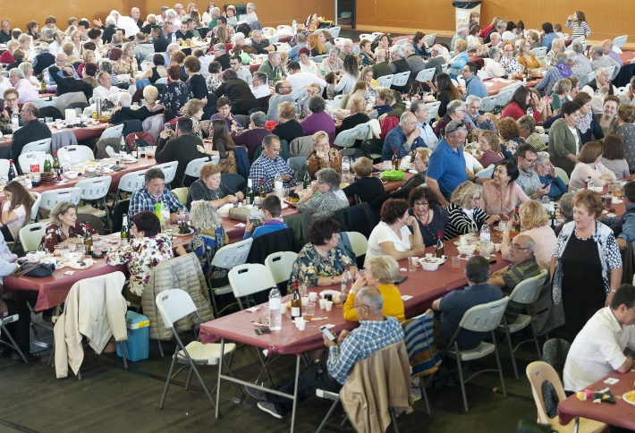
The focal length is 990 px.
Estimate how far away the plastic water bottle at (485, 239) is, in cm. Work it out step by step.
Edges: (485, 223), (485, 258)
True span ≈ 29.6 cm
Span in pixels = 258 − 223 = 35 px
Depth = focal length × true span / span in pixels = 990 × 29.6 / 35 = 837.3 cm
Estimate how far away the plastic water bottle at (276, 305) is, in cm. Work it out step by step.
Edges: (275, 286), (275, 330)
True span ≈ 30.7 cm
Span in pixels = 330 − 286 = 44 px
Depth = focal length × true span / span in pixels = 990 × 30.7 / 44 = 690.8 cm
